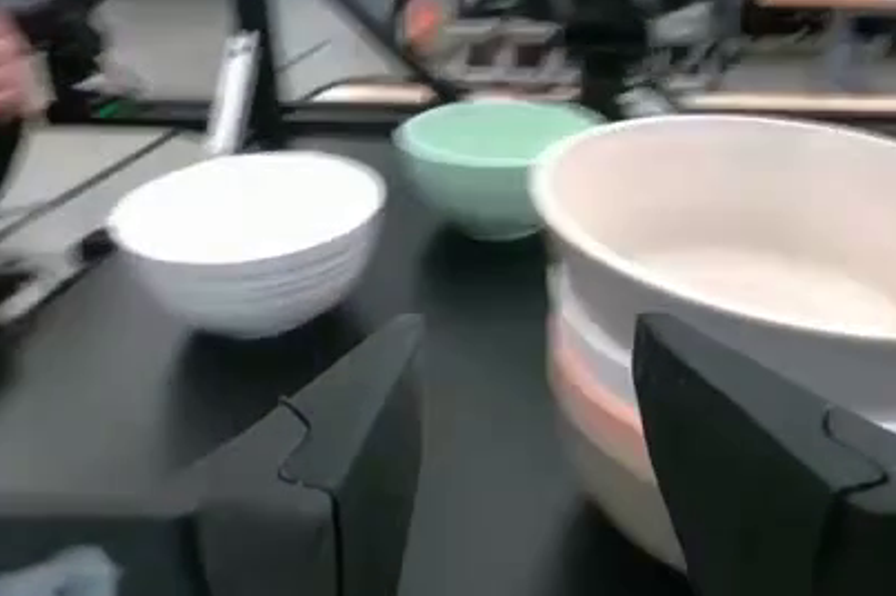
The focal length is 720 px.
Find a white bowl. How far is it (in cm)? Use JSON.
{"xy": [245, 234], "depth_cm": 47.5}
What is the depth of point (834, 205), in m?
0.301
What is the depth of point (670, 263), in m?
0.312
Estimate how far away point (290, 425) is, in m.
0.069
